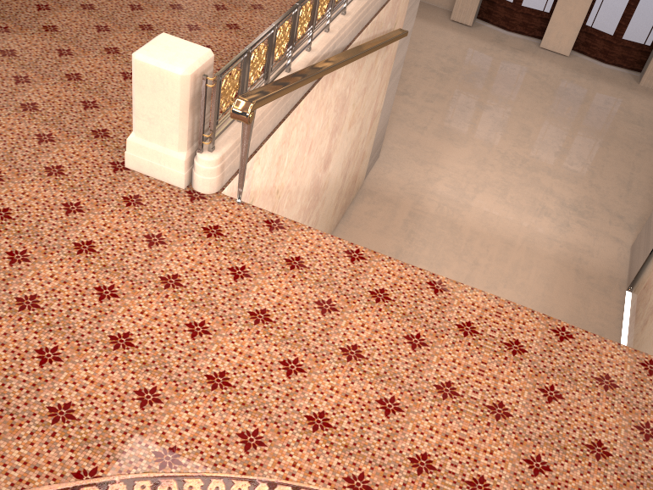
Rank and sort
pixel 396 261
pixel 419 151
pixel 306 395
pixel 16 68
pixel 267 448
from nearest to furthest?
1. pixel 267 448
2. pixel 306 395
3. pixel 396 261
4. pixel 16 68
5. pixel 419 151

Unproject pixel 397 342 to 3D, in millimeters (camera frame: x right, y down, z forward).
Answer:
(413, 567, 4291)

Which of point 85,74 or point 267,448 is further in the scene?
point 85,74

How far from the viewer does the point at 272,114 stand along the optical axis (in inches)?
223

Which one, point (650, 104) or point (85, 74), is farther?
point (650, 104)

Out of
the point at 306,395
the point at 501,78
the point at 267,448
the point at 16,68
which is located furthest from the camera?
the point at 501,78

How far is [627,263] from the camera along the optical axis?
34.5 feet

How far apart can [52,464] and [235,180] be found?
252cm

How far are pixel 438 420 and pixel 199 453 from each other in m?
1.28

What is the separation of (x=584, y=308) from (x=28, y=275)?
291 inches

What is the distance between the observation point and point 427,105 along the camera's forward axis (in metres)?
13.0

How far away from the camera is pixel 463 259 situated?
9919mm

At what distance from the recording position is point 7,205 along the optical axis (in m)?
4.62

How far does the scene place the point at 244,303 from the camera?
432cm

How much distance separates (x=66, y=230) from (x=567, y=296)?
703 cm

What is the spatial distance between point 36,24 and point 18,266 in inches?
116

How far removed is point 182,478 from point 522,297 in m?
6.94

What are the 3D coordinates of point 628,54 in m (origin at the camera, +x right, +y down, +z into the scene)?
(6.06, -3.78, 15.44)

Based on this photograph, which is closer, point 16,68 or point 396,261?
point 396,261

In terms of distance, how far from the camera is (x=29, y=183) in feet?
15.8

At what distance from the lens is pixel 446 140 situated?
481 inches

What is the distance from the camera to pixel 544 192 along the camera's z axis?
37.9 feet

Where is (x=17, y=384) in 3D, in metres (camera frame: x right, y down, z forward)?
(-1.51, 0.68, 3.62)
